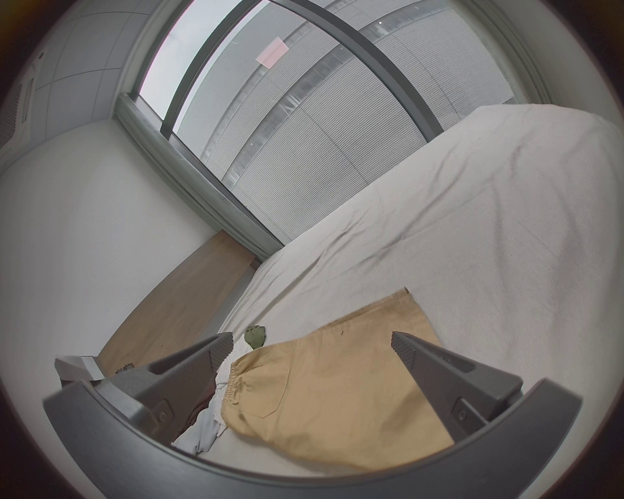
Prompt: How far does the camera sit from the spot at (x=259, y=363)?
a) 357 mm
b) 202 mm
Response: a) 357 mm

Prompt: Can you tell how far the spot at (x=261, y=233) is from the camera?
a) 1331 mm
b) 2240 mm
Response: a) 1331 mm

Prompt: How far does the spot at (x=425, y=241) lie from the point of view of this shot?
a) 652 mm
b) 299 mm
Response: b) 299 mm

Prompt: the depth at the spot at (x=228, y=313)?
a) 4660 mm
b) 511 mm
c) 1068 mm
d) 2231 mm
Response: c) 1068 mm

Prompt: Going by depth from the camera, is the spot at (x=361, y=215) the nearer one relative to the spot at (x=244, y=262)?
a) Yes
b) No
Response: a) Yes

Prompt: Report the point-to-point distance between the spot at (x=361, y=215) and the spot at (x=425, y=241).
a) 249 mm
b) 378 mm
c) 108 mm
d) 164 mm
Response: b) 378 mm

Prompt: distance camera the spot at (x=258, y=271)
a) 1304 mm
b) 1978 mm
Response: a) 1304 mm

